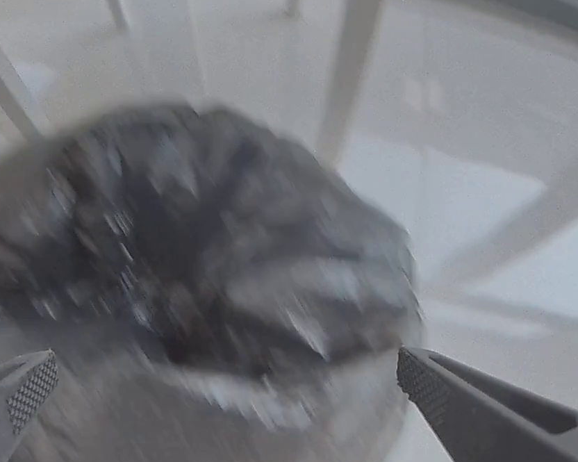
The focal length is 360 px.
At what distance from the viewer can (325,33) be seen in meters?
0.579

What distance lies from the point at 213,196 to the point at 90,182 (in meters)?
0.066

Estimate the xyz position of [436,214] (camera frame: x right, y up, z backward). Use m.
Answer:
(0.186, 0.018, -0.448)

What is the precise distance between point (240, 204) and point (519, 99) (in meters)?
0.593

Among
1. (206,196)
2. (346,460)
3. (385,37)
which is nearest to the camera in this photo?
(346,460)

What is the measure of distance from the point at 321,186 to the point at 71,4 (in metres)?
0.803

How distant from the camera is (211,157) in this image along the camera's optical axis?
18.3 centimetres

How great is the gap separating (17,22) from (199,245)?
2.691 ft

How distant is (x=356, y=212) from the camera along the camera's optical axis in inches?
6.64

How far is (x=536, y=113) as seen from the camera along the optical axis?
534 millimetres

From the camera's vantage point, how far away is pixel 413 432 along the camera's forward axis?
1.154 feet

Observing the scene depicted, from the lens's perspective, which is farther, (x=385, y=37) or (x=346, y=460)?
(x=385, y=37)

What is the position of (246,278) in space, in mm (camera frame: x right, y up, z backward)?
(-18, -21, -159)

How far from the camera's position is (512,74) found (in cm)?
56.8

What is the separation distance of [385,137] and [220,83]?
25.9cm

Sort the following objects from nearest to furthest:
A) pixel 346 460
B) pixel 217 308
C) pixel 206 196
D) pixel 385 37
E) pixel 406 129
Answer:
pixel 346 460, pixel 217 308, pixel 206 196, pixel 406 129, pixel 385 37

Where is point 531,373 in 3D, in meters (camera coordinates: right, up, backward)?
(0.282, -0.169, -0.378)

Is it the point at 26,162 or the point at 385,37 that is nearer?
the point at 26,162

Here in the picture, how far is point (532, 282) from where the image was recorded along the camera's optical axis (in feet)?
1.380

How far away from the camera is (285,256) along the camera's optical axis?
16.5 centimetres

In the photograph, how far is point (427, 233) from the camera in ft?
1.435

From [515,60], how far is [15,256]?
2.577 ft

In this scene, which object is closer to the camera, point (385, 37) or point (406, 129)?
point (406, 129)
